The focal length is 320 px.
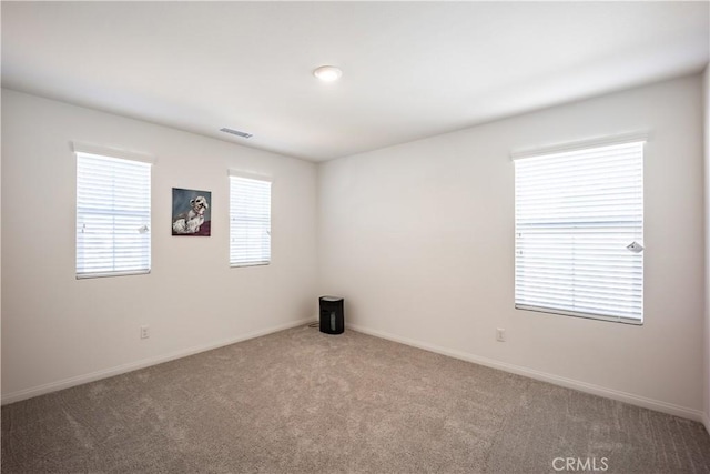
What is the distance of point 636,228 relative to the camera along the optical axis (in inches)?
103

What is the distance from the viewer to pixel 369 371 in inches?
129

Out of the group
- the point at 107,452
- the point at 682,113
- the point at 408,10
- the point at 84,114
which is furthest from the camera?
the point at 84,114

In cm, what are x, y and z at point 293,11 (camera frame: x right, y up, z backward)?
(-33, 121, -172)

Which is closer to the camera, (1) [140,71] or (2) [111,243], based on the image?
(1) [140,71]

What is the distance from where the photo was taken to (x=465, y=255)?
3.59 m

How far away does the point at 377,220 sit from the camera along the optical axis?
14.6ft

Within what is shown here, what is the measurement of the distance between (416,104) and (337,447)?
9.21 ft

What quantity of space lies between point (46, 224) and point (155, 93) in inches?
58.8

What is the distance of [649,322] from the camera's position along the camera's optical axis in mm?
2551

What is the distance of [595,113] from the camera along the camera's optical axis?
9.12ft

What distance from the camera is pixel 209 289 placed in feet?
12.8

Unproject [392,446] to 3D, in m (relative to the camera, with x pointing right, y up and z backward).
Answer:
(0.24, -1.38, -2.11)

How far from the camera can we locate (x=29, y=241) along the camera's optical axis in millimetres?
2703

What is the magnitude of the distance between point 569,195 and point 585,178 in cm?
19

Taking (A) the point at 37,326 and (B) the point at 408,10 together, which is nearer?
(B) the point at 408,10

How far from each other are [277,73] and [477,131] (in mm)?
2213

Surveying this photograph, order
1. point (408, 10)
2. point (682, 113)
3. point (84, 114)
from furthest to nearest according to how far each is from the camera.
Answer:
point (84, 114), point (682, 113), point (408, 10)

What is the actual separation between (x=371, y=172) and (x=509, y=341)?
8.86 feet

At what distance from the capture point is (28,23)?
5.98 ft

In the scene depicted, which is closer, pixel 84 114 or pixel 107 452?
pixel 107 452

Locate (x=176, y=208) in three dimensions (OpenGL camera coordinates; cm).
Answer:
(-200, 32, -360)

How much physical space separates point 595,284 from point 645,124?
1.35 meters
